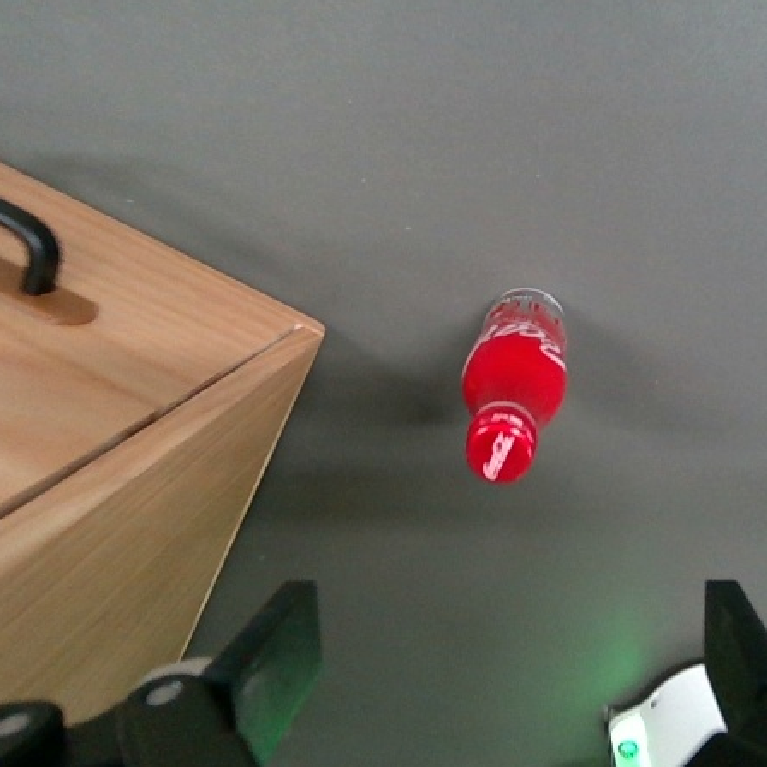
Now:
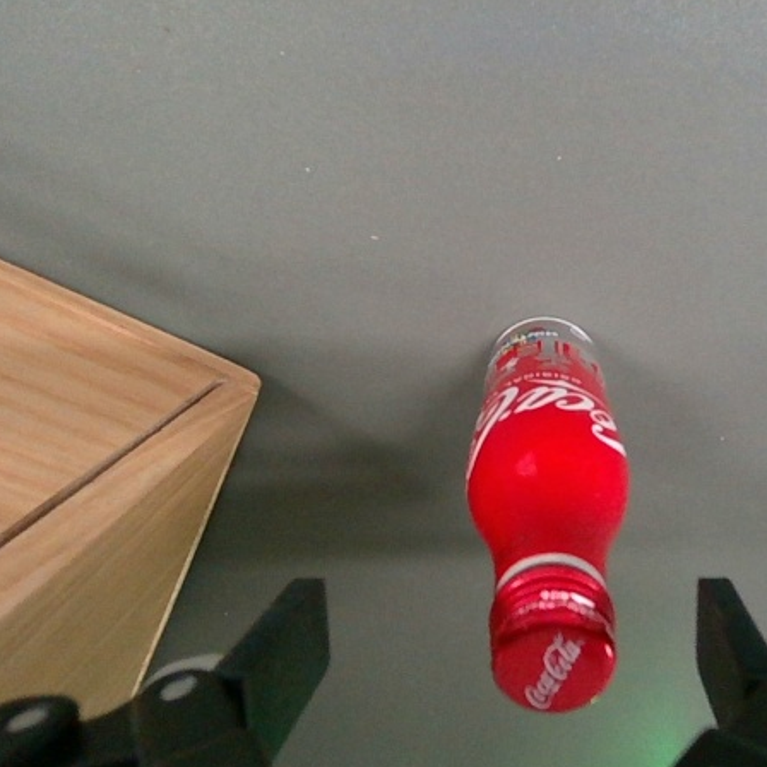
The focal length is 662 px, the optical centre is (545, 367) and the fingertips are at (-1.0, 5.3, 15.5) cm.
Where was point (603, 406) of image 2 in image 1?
[552, 337]
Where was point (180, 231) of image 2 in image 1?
[275, 222]
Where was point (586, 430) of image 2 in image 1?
[536, 348]
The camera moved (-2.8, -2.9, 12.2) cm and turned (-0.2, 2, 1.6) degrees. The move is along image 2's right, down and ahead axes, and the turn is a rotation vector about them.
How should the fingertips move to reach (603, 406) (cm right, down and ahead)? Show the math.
Match in image 1: (552, 337)
Lens distortion: small
With the camera's turn undone = (552, 337) rotated by (0.2, -2, -1.6) degrees = (528, 335)
Disparity in x = 528 − 603 = -75 px
Pixels from centre = 528 − 545 = -17 px
Depth = (focal length × move right − pixels from centre × move ahead) ÷ disparity = (662 × (-2.8) − (-17) × 12.2) ÷ (-75) = (-1853.6 − (-207.4)) ÷ (-75) = -1646.2 ÷ (-75) = 21.9 cm
Right of the camera = (x − centre x) × depth ÷ focal length = (603 − 545) × 21.9 ÷ 662 = 1.9 cm
Down from the camera = (y − centre y) × depth ÷ focal length = (406 − 367) × 21.9 ÷ 662 = 1.3 cm
Offset = (right, down, depth) − fingertips = (1.9, 1.3, 21.9) − (-1.0, 5.3, 15.5) = (2.9, -4.0, 6.4) cm
If I closed now, would that point be between the fingertips? no
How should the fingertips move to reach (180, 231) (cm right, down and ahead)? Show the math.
Match in image 1: (275, 222)
Lens distortion: small
With the camera's turn undone = (275, 222) rotated by (0.2, -2, -1.6) degrees = (243, 225)
Disparity in x = 243 − 180 = 63 px
Pixels from centre = 243 − 545 = -302 px
Depth = (focal length × move right − pixels from centre × move ahead) ÷ disparity = (662 × (-2.8) − (-302) × 12.2) ÷ 63 = (-1853.6 − (-3684.4)) ÷ 63 = 1830.8 ÷ 63 = 29.1 cm
Right of the camera ≈ -16.3 cm
Down from the camera ≈ -6.0 cm
Offset = (right, down, depth) − fingertips = (-16.3, -6.0, 29.1) − (-1.0, 5.3, 15.5) = (-15.3, -11.3, 13.6) cm
If I closed now, would that point be between the fingertips? no
